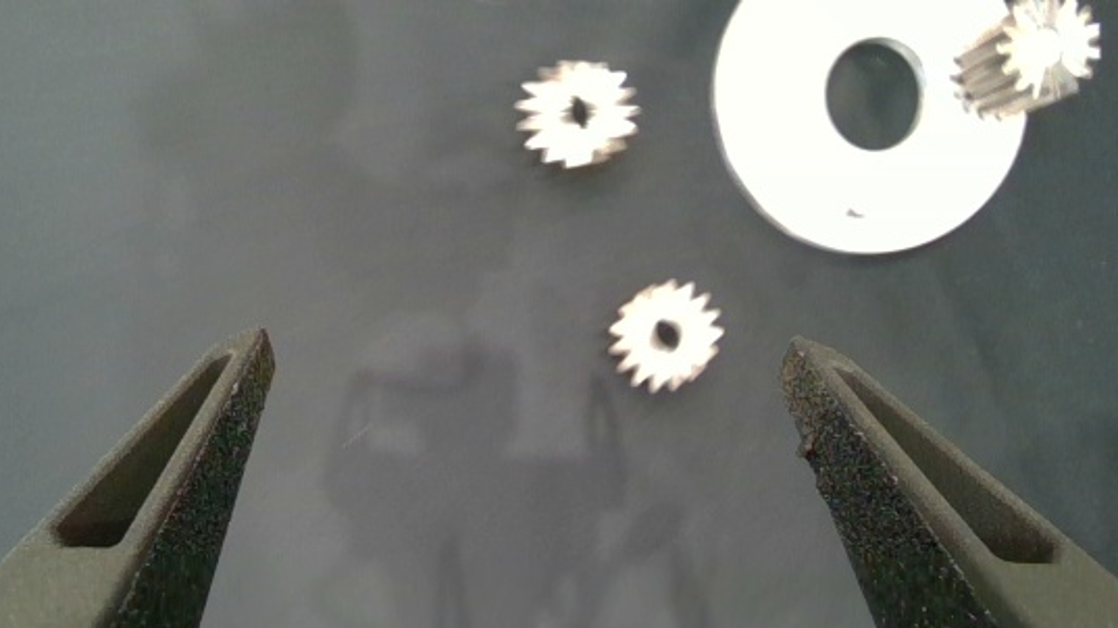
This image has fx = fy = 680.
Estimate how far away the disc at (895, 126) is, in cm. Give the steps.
True span ≈ 13.6 cm
Edges: (717, 126), (1025, 126)
Span in the image = 1025 − 717 = 308 px
Distance from the camera = focal length × true span ÷ span in the image = 680 × 13.6 ÷ 308 = 30.0 cm
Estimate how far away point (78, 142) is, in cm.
27.8
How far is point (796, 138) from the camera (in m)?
0.286
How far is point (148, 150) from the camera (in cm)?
28.0
